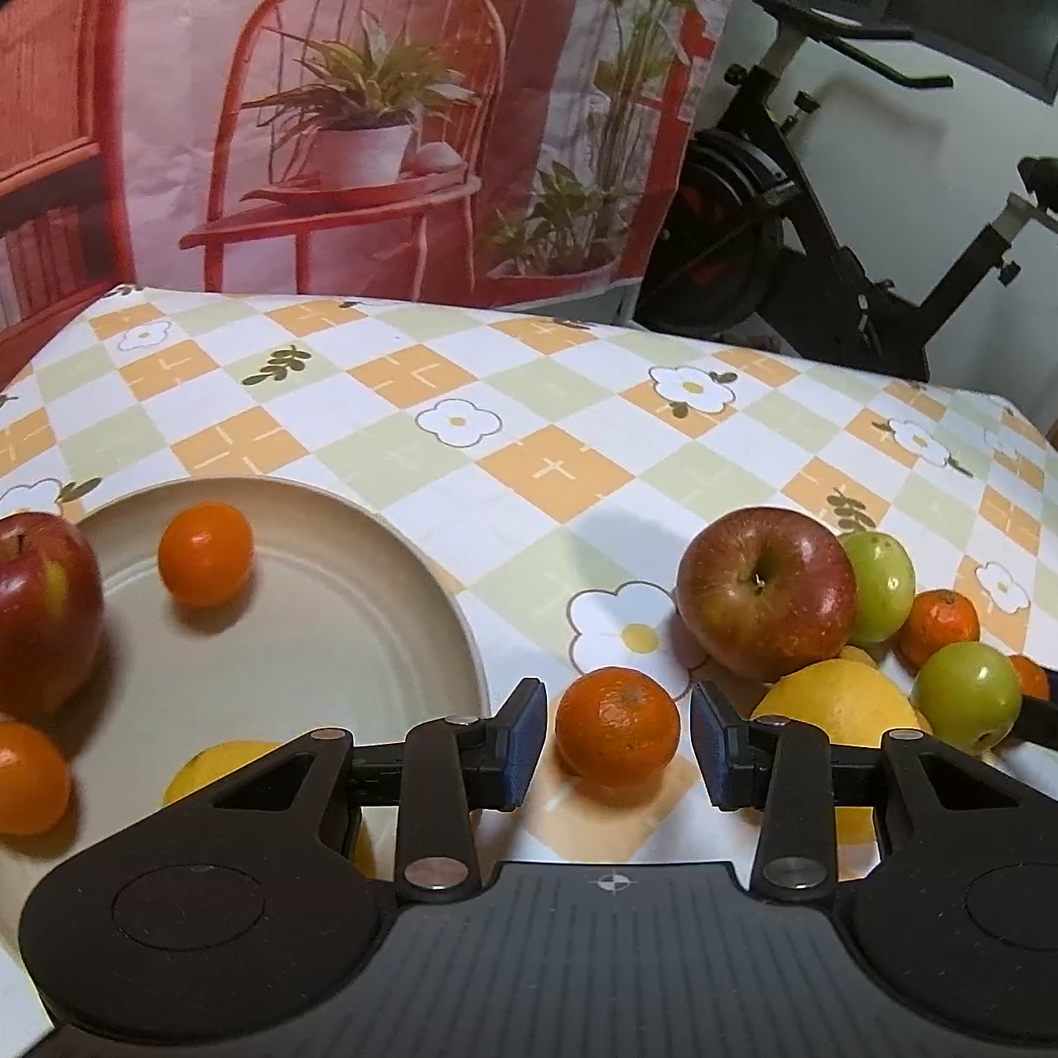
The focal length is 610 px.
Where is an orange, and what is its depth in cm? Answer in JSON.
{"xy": [616, 721], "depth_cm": 16.8}
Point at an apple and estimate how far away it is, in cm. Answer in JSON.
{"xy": [765, 578], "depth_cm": 20.1}
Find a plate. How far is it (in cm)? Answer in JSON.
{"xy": [344, 630], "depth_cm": 19.6}
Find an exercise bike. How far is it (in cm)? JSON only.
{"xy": [719, 266], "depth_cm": 124.7}
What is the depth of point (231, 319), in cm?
33.3
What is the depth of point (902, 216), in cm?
116.3
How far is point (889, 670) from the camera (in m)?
0.248
